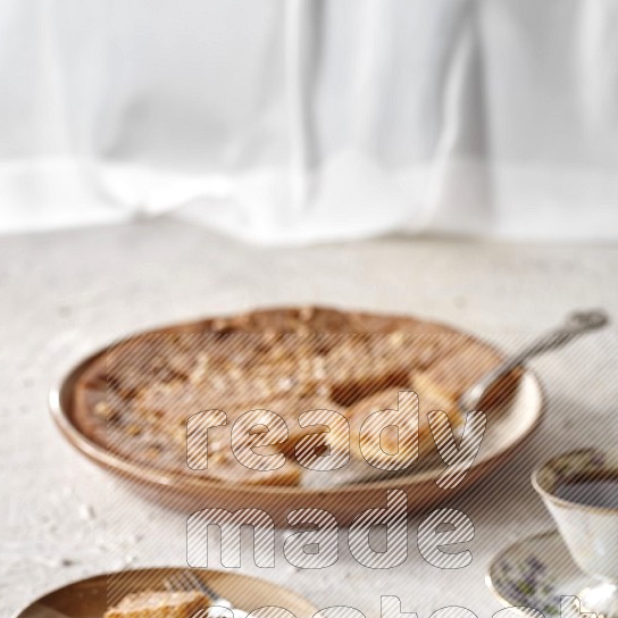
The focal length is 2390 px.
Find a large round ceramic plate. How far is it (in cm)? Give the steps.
Position in the image: (324, 486)
Edges: (86, 457), (524, 441)
Span in the image = sqrt((524 - 86)**2 + (457 - 441)**2) = 438 px
Real span ~ 25.8 cm
Distance from the camera = focal length * real span / span in the image = 2390 * 25.8 / 438 = 140.8 cm
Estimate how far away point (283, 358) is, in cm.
158.2
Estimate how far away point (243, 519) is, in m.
1.413
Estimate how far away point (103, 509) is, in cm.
145.4
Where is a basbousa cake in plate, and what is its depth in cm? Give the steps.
Position in the image: (268, 380)
Edges: (72, 412), (497, 355)
Span in the image = sqrt((497 - 72)**2 + (412 - 355)**2) = 429 px
Real span ~ 27.8 cm
Distance from the camera = focal length * real span / span in the image = 2390 * 27.8 / 429 = 154.9 cm
